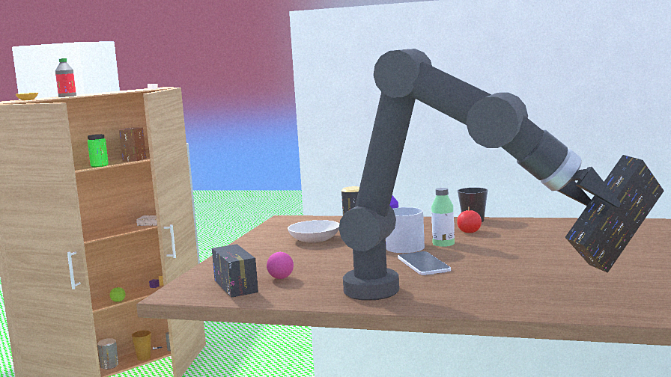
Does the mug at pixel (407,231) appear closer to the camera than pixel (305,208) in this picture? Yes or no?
yes
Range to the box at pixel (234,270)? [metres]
1.47 meters
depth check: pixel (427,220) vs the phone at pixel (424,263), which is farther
pixel (427,220)
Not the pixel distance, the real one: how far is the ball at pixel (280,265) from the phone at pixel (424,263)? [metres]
0.31 meters
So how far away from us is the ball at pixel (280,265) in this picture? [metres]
1.55 meters
